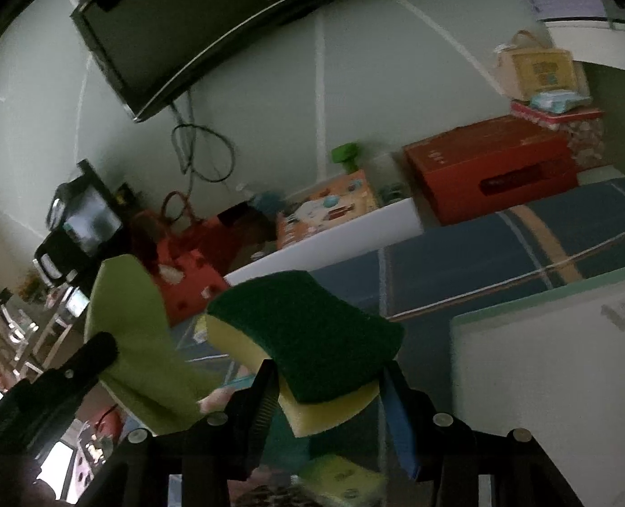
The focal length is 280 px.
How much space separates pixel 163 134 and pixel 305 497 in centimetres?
90.7

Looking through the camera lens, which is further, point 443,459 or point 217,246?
point 217,246

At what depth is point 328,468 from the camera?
0.17 m

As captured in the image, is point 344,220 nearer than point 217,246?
Yes

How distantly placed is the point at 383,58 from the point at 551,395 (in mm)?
719

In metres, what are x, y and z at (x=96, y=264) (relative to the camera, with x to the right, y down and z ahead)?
(-0.612, 0.004, 0.611)

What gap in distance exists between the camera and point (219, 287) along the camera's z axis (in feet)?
2.00

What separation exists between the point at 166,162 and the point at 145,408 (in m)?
0.82

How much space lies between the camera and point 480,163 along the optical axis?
0.42 metres

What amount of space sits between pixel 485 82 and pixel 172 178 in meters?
0.94

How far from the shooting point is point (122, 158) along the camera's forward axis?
29.74 inches

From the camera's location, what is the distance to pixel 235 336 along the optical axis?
0.432 ft

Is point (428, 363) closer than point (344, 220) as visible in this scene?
Yes

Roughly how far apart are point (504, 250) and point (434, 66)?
1.735 ft

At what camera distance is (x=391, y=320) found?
30.5 centimetres

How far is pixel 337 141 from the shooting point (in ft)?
2.25

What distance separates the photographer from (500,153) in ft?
1.32

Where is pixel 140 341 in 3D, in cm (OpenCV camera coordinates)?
(-11.6, 5.4, 15.3)

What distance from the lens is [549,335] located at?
0.18 m

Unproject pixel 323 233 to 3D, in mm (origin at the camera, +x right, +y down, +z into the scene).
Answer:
(19, -34, 487)

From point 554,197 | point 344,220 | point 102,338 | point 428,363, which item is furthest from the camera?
point 344,220

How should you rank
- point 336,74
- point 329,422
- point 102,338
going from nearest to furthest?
1. point 329,422
2. point 102,338
3. point 336,74

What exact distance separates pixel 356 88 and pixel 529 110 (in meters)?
0.43
